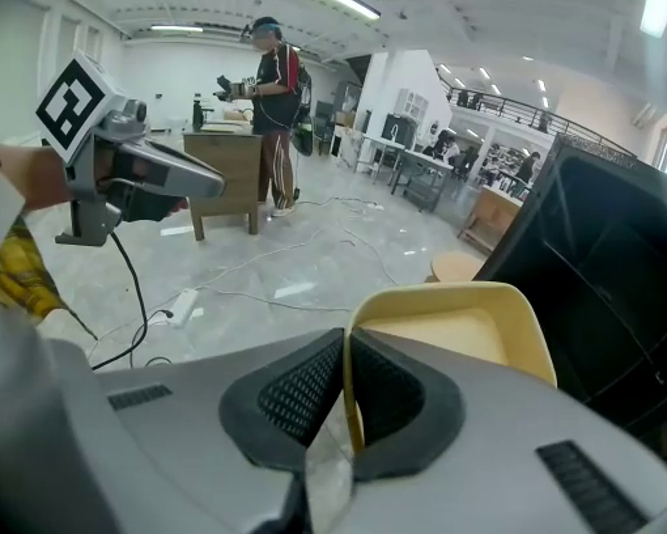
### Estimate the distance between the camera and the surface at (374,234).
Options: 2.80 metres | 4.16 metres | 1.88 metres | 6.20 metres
1.88 metres

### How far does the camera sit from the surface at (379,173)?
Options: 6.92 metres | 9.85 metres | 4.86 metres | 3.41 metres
3.41 metres

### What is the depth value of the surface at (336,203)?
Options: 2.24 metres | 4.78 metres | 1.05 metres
2.24 metres

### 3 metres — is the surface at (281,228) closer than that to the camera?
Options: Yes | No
Yes

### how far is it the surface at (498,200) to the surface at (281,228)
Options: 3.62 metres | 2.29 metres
2.29 metres

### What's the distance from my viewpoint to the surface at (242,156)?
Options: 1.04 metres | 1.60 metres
1.04 metres

